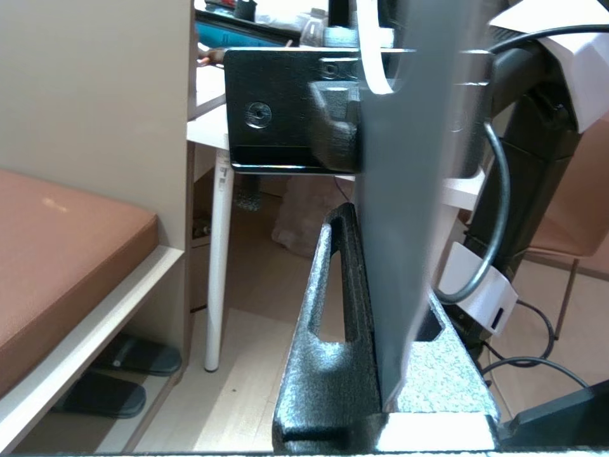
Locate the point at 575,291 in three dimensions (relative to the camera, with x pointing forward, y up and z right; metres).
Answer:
(1.839, -0.289, 1.252)

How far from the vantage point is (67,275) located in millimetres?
688

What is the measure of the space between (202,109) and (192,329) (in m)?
0.748

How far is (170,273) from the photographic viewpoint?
99.7 cm

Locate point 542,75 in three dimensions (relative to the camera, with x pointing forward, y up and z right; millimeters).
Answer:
(334, 127, 198)

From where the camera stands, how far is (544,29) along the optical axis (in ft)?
1.033

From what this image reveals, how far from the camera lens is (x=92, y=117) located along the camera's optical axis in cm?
84.5

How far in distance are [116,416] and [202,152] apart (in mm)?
632

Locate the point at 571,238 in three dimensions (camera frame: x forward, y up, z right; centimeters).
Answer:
(126.0, -3.1, 84.3)

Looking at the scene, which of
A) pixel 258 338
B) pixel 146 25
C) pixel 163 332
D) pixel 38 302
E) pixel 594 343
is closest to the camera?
pixel 38 302

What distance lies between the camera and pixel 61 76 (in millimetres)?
818

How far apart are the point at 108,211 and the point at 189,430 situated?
1.916 feet

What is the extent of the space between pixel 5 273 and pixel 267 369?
0.761m

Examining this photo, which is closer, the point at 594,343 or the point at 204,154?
the point at 204,154

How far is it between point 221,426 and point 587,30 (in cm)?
109.2

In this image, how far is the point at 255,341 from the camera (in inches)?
52.12

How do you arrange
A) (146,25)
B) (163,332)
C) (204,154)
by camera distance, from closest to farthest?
(146,25), (204,154), (163,332)

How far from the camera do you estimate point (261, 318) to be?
4.630 feet

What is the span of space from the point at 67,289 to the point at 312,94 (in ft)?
2.155

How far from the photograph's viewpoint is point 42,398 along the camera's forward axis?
1.953 feet

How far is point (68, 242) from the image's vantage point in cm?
76.1

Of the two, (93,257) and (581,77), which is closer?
(581,77)

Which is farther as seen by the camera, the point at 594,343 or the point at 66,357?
the point at 594,343
